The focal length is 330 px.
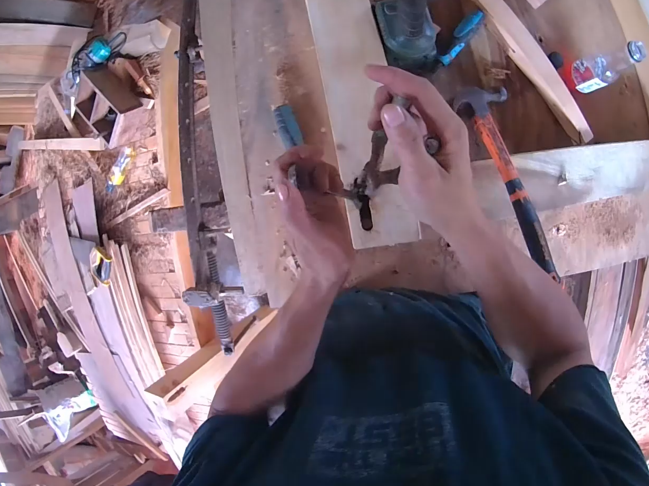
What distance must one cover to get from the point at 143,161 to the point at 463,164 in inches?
41.58

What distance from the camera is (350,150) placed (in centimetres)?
40.2

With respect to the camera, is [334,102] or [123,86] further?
[123,86]

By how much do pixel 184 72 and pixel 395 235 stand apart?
1.625ft

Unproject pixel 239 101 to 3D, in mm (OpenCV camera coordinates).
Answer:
(-153, -249, 523)

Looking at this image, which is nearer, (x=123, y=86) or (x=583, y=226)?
(x=583, y=226)

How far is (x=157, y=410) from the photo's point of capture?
0.787 m

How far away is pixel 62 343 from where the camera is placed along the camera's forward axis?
1.176 metres

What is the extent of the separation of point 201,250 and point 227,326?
18.6 centimetres

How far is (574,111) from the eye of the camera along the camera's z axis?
0.371 meters

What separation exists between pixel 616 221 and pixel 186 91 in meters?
0.866

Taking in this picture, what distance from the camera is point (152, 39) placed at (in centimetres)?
80.5

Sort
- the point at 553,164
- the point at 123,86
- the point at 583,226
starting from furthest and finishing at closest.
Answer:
the point at 123,86, the point at 583,226, the point at 553,164

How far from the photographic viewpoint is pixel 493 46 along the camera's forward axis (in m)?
0.414

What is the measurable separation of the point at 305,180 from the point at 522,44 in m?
0.426

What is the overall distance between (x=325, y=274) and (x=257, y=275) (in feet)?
1.025

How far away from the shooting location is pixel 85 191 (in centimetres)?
100.1

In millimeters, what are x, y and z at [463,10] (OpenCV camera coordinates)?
(238, -392, 407)

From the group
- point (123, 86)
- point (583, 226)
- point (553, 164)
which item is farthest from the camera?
point (123, 86)

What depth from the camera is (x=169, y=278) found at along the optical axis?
1.016 meters

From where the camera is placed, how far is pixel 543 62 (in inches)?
14.31

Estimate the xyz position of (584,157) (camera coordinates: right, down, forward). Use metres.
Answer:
(0.410, -0.127, 0.375)
